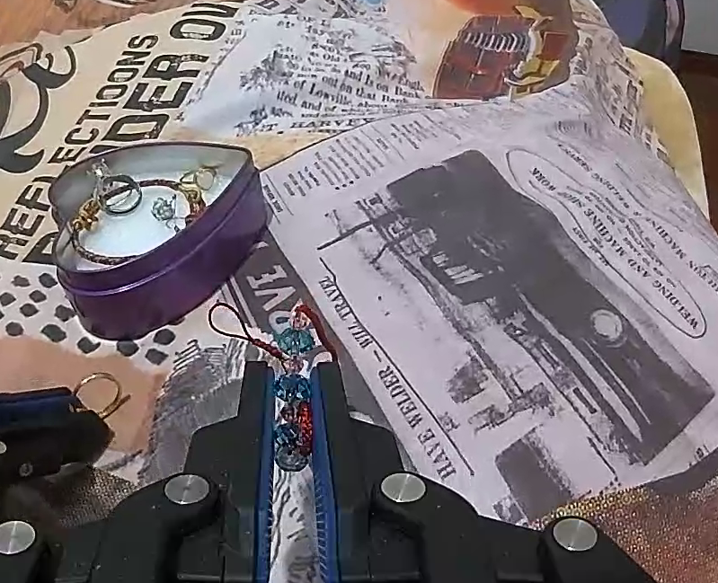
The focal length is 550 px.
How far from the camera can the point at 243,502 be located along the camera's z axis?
0.08 meters

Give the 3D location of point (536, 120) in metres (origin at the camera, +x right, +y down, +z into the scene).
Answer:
(0.106, -0.096, 0.302)

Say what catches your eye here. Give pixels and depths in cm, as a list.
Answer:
- beaded charm [295,415]: 12.3 cm
- purple heart-shaped tin [200,271]: 21.5 cm

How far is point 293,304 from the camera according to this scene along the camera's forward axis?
0.701ft

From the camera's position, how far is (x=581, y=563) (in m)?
0.06

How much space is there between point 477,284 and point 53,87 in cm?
31.9

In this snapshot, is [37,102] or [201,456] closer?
[201,456]

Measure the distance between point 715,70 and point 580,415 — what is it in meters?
1.90

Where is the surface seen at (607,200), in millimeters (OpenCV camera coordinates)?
(122, -41, 248)

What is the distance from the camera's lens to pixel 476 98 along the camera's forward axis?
1.163ft

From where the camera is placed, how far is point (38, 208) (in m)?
0.27

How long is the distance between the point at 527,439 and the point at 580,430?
0.062ft

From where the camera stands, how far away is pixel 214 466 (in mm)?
84

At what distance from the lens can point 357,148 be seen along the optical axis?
28.6 centimetres

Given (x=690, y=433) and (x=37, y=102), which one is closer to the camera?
(x=690, y=433)

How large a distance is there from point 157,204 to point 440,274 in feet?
0.42

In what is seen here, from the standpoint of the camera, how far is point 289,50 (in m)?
0.35

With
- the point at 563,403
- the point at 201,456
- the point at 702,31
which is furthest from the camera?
the point at 702,31
